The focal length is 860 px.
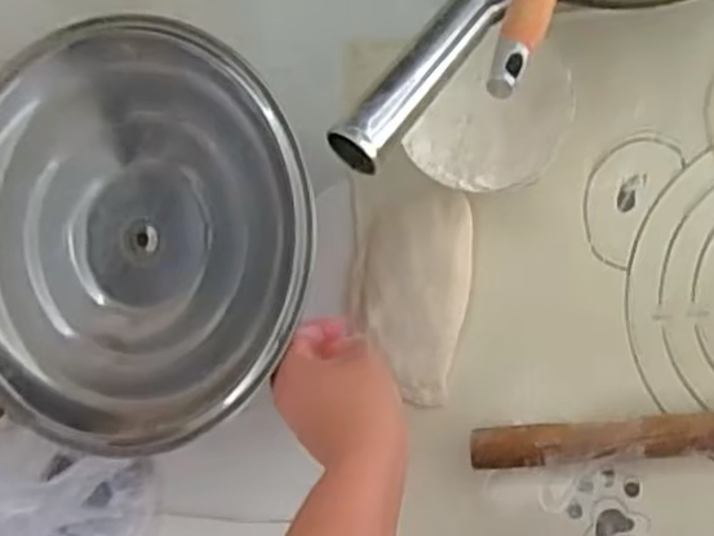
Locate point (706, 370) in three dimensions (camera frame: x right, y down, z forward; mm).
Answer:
(261, 76, 609)

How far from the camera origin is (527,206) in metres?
0.663

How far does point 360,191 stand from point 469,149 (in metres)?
0.099

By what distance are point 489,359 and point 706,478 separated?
0.184 m

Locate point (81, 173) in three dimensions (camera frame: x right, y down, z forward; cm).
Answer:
(-19.7, -6.7, 67.8)

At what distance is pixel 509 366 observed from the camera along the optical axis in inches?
25.55

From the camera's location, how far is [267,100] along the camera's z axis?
59.8 cm

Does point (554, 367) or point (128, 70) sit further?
point (554, 367)

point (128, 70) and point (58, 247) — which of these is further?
point (58, 247)

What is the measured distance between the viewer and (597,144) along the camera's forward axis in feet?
2.151

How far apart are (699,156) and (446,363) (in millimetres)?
250

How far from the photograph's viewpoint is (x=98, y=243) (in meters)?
0.689

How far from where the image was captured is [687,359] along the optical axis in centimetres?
61.4

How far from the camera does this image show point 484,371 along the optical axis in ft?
2.141

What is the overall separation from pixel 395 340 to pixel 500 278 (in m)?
0.094

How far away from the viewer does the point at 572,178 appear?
0.659m

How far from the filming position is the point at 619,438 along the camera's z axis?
59.3 cm

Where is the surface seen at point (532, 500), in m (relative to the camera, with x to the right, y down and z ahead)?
(0.133, 0.175, 0.629)

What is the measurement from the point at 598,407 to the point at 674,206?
6.48 inches

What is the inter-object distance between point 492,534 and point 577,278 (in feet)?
0.669
